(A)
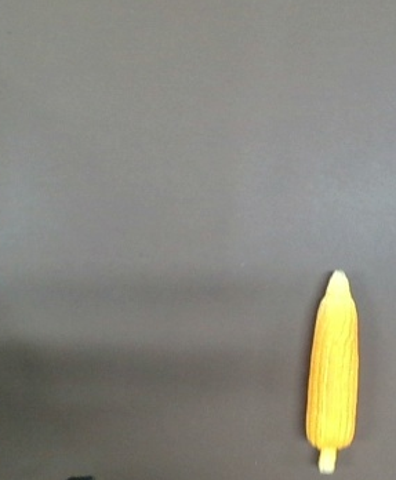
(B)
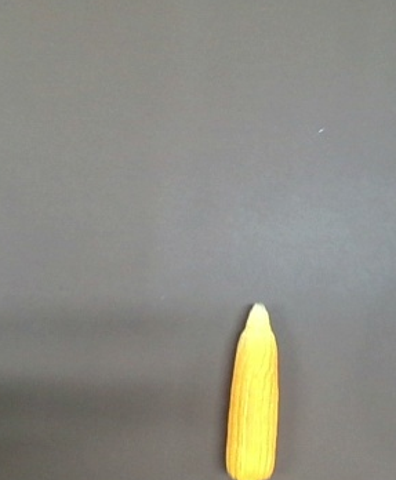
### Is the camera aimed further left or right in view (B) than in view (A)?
Right

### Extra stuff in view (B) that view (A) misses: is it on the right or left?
Right

